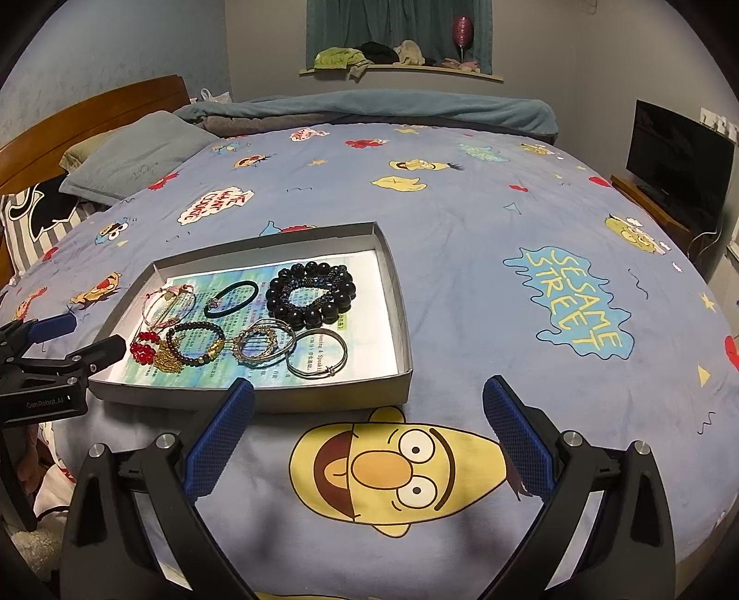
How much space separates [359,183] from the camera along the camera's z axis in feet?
1.59

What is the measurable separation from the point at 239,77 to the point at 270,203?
2.39 metres

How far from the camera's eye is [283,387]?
0.494 feet

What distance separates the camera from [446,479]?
0.14 m

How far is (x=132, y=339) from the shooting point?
22.5cm

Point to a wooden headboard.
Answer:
[93, 111]

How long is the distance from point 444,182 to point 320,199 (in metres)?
0.23

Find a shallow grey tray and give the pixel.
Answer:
(393, 286)

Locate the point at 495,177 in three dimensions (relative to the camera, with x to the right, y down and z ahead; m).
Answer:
(0.266, -0.254, 0.496)

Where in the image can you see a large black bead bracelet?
[312, 293]

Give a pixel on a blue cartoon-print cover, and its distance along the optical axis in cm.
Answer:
[508, 222], 35.3 cm

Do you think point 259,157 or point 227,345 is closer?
point 227,345

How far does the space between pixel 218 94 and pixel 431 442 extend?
262.0 centimetres

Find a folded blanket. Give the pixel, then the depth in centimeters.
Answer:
[370,109], 100.3 centimeters

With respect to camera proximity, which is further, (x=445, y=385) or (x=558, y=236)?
(x=558, y=236)

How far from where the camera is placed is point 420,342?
0.21 m

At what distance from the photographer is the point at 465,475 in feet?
0.47

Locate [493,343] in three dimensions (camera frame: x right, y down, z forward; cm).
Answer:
(10.2, 3.2, 21.0)

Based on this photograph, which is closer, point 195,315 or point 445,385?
point 445,385

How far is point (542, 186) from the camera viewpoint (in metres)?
0.47

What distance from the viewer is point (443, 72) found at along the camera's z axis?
1614 millimetres

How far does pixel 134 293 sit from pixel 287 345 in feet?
0.73

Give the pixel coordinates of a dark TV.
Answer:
(679, 157)
